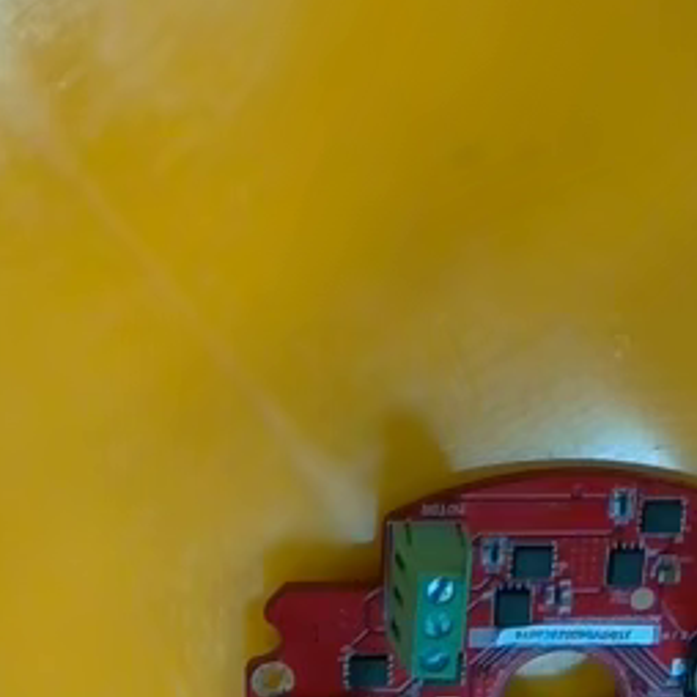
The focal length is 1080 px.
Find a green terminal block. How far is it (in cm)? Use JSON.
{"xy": [423, 572], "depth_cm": 14.2}
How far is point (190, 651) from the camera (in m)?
0.158
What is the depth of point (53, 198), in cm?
12.9
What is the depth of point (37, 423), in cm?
14.1
